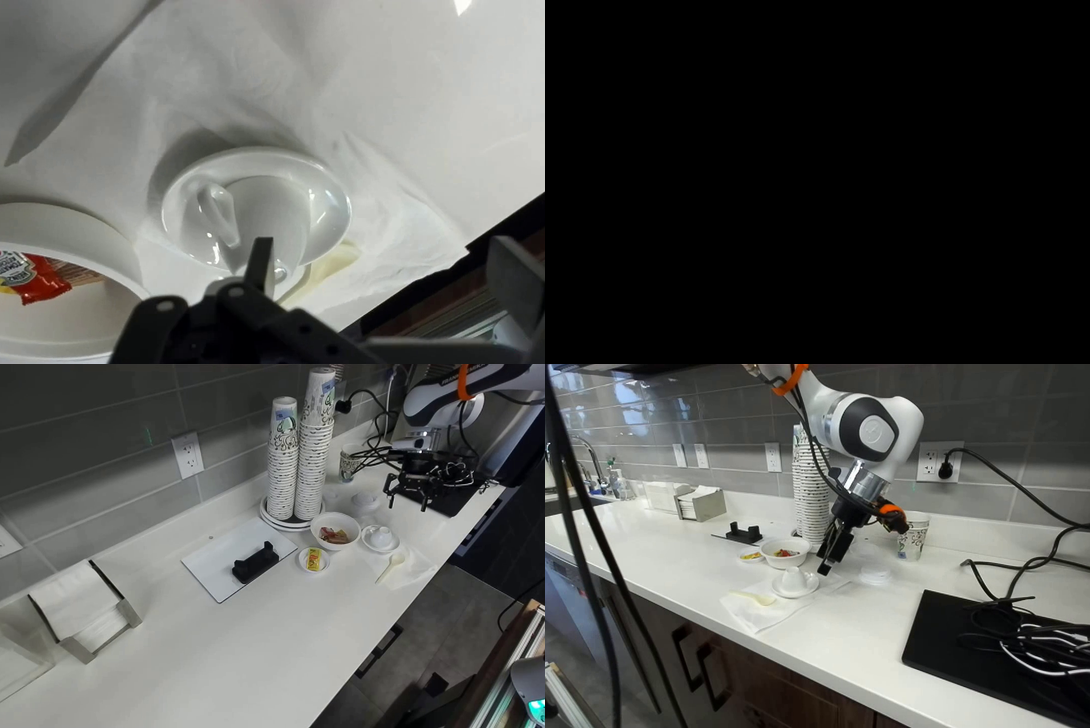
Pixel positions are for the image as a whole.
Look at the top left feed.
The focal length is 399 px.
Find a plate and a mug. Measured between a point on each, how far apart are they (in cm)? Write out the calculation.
Plate: pixel (322, 188), depth ≈ 24.6 cm
Mug: pixel (269, 212), depth ≈ 22.5 cm
Difference in the image plane ≈ 3.4 cm
Depth difference = 24.6 − 22.5 = 2.1 cm
Total distance = √(difference in the image plane² + depth difference²) = √(3.4² + 2.1²) = 4.0 cm
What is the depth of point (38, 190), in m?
0.235
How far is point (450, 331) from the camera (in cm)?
62.6
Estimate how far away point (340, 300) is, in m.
0.372
